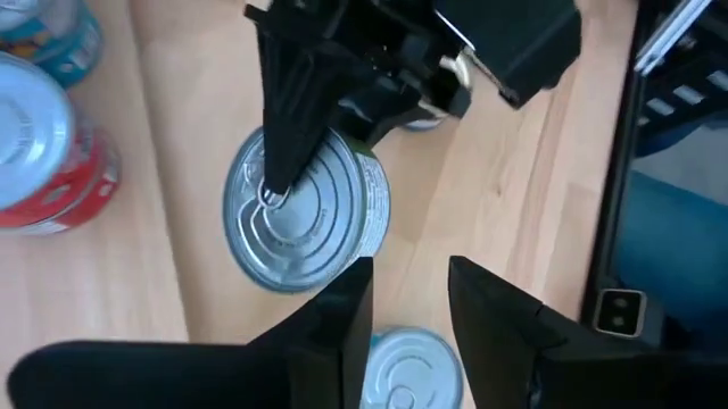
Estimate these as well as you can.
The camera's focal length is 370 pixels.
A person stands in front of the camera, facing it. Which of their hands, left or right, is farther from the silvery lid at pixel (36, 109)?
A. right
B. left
B
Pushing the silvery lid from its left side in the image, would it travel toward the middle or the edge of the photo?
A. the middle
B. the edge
A
